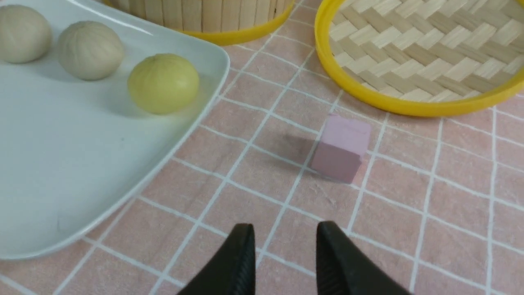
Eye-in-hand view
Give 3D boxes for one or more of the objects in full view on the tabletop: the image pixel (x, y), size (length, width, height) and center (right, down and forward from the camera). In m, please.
1. pink block: [343, 144]; [0.035, 0.034, 0.034]; [0.060, 0.002, 0.284] m

